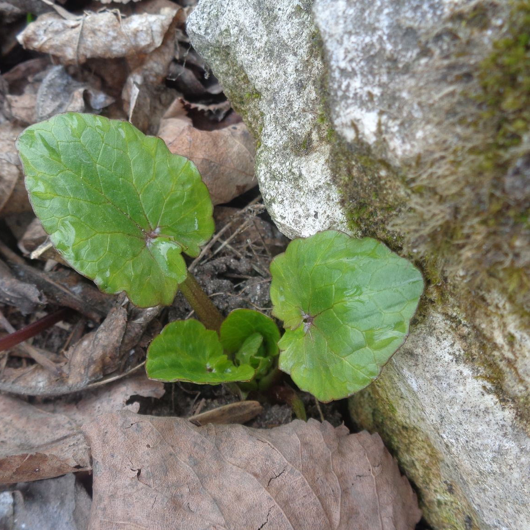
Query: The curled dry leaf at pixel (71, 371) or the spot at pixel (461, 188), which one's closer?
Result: Of the curled dry leaf at pixel (71, 371) and the spot at pixel (461, 188), the one nearer the lens is the spot at pixel (461, 188).
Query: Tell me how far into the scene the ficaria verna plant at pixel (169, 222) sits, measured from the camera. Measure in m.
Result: In this image, the depth of the ficaria verna plant at pixel (169, 222) is roughly 0.117 metres.
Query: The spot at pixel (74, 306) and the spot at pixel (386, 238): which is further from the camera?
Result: Measured from the camera, the farther of the spot at pixel (74, 306) and the spot at pixel (386, 238) is the spot at pixel (74, 306).
